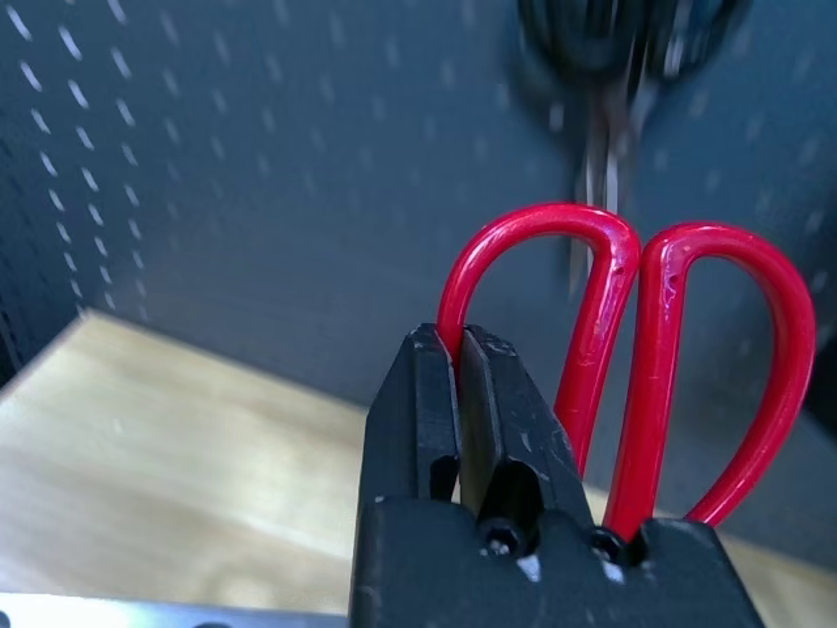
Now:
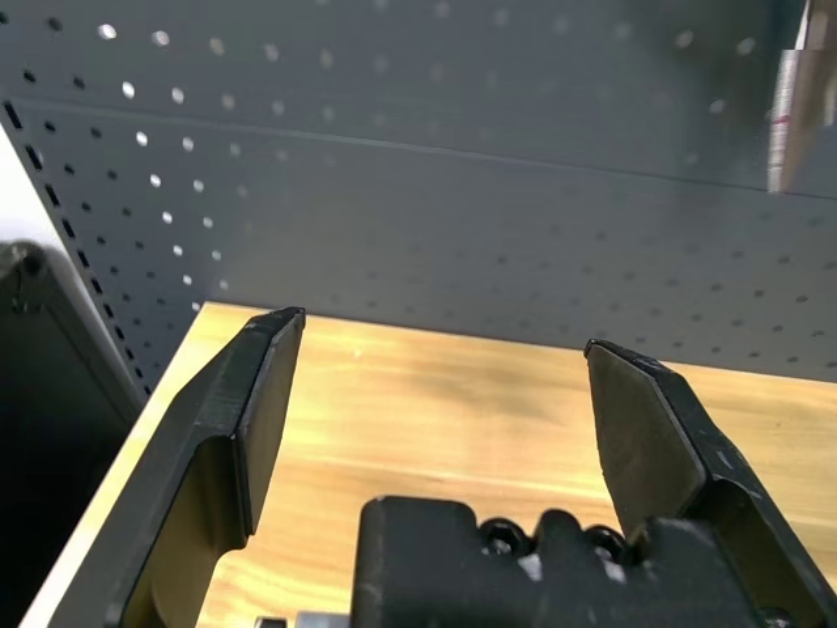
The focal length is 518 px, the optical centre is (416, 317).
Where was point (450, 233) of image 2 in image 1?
[313, 312]
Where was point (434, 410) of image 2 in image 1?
[262, 461]
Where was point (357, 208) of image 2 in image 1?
[235, 272]
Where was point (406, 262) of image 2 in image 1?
[273, 325]
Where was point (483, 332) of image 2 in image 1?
[334, 397]
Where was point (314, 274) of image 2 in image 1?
[191, 313]
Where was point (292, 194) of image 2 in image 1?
[179, 246]
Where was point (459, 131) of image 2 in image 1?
[327, 238]
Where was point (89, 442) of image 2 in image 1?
out of view
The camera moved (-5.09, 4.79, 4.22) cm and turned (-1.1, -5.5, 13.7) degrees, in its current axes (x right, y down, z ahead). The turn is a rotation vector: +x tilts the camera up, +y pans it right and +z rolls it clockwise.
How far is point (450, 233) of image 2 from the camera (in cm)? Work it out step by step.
Same point in image 1: (313, 312)
Lens distortion: small
With the camera's turn undone = (313, 312) rotated by (1.1, 5.5, -13.7) degrees = (364, 321)
Shift in y = 321 - 233 = 88 px
Pixels from centre = 321 - 317 = 4 px
Depth = (focal length * move down - pixels from centre * move ahead) / shift = (518 * 4.79 - 4 * 4.22) / 88 = (2481.22 - 16.88) / 88 = 2464.34 / 88 = 28.0 cm
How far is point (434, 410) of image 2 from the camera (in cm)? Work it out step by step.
Same point in image 1: (262, 461)
Lens distortion: small
With the camera's turn undone = (262, 461) rotated by (1.1, 5.5, -13.7) degrees = (351, 473)
Shift in x = 351 - 434 = -83 px
Pixels from centre = 351 - 416 = -65 px
Depth = (focal length * move right - pixels from centre * move ahead) / shift = (518 * (-5.09) - (-65) * 4.22) / (-83) = (-2636.62 - (-274.3)) / (-83) = -2362.32 / (-83) = 28.5 cm
